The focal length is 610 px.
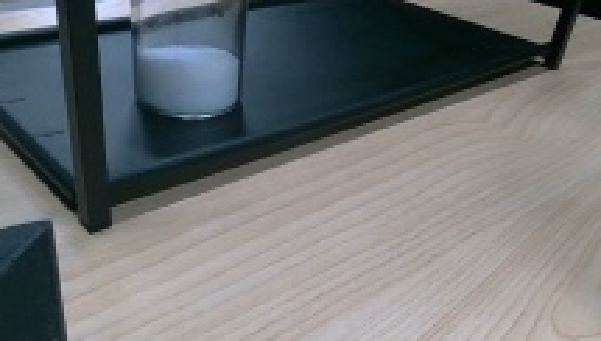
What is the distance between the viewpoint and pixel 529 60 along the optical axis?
1.630 feet

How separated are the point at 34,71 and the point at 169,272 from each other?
21.0cm

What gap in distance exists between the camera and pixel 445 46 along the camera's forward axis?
0.506 meters

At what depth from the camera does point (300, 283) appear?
0.248 m

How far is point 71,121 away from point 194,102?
10.1cm

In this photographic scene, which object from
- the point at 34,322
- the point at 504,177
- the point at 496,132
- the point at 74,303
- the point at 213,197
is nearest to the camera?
the point at 34,322

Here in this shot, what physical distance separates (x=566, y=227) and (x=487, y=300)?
0.083m

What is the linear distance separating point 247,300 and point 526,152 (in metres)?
0.223

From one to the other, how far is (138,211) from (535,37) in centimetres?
46.7

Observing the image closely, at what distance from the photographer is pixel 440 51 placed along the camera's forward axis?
0.491 metres

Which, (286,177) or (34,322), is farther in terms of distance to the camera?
(286,177)

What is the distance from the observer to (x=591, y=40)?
0.610 metres

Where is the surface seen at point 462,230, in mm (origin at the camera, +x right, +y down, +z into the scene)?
(78, 29, 295)

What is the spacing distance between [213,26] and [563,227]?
0.677ft

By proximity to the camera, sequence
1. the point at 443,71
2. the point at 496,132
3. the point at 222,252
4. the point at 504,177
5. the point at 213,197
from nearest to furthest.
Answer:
the point at 222,252, the point at 213,197, the point at 504,177, the point at 496,132, the point at 443,71

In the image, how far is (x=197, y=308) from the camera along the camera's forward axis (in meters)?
0.228

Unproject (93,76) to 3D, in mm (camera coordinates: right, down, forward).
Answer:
(-80, -36, 235)

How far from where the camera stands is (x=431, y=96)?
0.431 m

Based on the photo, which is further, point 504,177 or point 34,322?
point 504,177

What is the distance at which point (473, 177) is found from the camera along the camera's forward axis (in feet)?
1.127

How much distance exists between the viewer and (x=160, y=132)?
1.077 feet

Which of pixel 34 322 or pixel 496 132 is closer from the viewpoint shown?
pixel 34 322

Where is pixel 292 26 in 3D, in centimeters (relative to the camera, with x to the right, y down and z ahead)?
(-0.7, -12.0, 51.5)
